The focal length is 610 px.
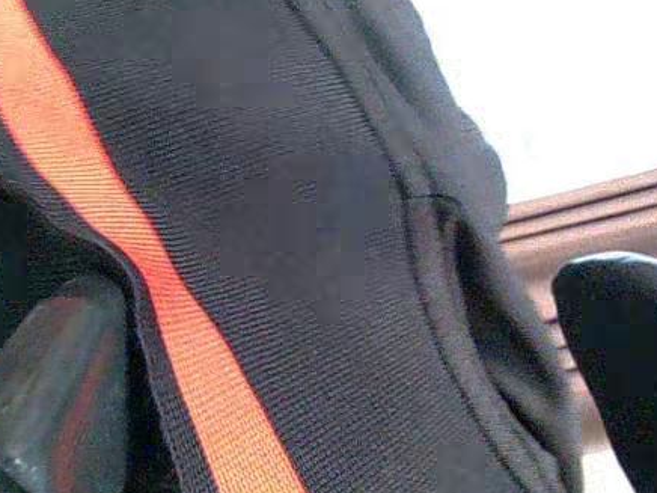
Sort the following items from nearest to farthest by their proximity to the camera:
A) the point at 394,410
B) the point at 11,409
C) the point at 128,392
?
the point at 11,409, the point at 128,392, the point at 394,410

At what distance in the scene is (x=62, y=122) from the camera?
96 millimetres

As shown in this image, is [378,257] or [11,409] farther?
[378,257]

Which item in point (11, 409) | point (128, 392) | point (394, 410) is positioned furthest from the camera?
point (394, 410)

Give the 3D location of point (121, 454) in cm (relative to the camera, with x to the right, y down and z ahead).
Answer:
(-2.6, 2.6, 7.3)

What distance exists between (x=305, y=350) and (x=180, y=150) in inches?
1.59

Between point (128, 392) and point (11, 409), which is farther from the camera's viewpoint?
point (128, 392)

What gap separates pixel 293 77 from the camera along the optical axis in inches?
4.54

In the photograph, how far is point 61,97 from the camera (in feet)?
0.322

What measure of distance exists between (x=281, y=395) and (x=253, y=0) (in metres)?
0.079

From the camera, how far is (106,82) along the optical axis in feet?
0.336

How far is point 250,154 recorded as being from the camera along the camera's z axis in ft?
0.364

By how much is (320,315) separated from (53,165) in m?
0.050

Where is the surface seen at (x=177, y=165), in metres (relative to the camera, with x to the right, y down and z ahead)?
(-0.026, -0.014, 0.103)

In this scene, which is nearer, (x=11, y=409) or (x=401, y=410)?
(x=11, y=409)

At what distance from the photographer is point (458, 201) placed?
0.425 ft

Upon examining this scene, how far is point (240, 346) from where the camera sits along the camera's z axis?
9.2 cm

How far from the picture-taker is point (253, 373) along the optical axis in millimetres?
91

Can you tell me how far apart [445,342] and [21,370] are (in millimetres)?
77

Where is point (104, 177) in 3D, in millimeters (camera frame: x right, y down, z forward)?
(-36, -11, 95)

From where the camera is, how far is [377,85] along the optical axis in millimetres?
124

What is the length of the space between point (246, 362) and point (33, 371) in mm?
35

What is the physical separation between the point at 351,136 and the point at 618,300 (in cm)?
5.6
